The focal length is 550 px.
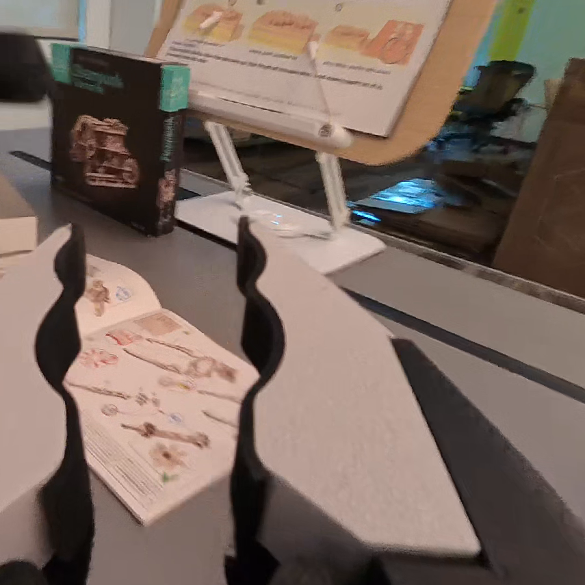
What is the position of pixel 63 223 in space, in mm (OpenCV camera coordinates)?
(-248, -75, 547)

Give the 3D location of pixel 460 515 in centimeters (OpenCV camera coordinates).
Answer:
(1.8, 2.6, 7.4)

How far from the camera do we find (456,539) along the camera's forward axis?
71 mm

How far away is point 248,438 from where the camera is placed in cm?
7.8

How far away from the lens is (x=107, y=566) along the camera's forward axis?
0.23m

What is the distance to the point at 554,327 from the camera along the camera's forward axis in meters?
0.55

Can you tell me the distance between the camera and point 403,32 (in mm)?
478

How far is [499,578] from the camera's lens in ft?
0.22

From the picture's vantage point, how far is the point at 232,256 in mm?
557

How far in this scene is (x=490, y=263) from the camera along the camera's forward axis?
295.5cm

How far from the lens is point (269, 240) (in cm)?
12.4
